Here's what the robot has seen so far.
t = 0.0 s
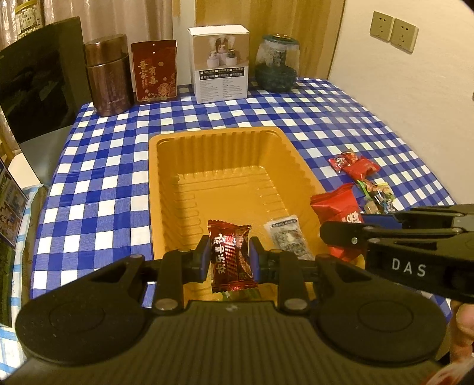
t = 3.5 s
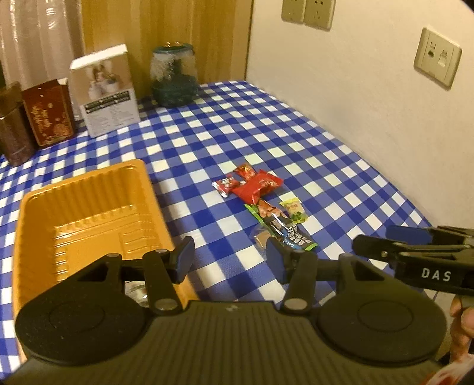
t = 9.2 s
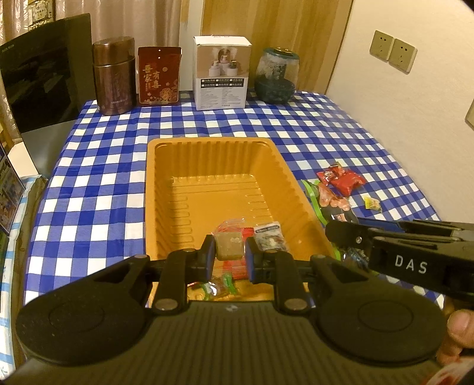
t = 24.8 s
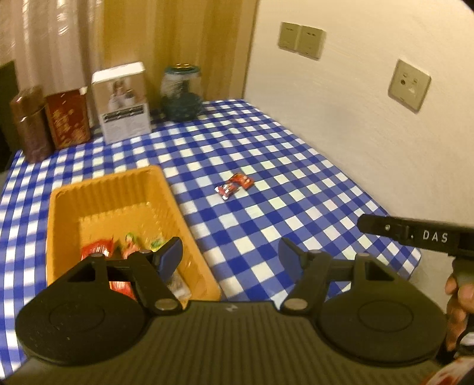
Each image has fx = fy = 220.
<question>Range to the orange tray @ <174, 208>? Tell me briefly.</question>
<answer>I'd estimate 12.9in.</answer>
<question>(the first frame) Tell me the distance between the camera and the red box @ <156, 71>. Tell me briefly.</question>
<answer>Roughly 18.1in.</answer>
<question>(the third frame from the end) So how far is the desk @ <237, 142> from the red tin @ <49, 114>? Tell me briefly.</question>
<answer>Close to 18.1in.</answer>
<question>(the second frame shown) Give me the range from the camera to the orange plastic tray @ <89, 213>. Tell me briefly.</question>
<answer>Estimated at 11.7in.</answer>
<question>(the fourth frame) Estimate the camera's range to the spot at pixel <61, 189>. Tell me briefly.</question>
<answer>Its depth is about 12.2in.</answer>
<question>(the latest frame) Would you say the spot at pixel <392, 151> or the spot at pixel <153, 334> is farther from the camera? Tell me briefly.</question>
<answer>The spot at pixel <392, 151>, I'd say.</answer>
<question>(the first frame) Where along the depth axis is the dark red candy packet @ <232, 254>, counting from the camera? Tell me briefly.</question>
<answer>It's about 5.8in away.</answer>
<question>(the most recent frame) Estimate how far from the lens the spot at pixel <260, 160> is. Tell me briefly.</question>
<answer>I'd estimate 21.4in.</answer>
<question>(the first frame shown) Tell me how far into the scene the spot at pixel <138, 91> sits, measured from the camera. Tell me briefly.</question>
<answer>The camera is 19.1in from the spot at pixel <138, 91>.</answer>
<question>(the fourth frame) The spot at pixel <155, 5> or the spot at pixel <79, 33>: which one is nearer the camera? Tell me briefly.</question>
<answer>It looks like the spot at pixel <155, 5> is nearer.</answer>
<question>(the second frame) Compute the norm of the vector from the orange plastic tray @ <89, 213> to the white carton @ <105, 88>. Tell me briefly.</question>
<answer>I get 11.0in.</answer>
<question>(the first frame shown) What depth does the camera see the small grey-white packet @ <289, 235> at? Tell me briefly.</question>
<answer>Roughly 10.7in from the viewpoint.</answer>
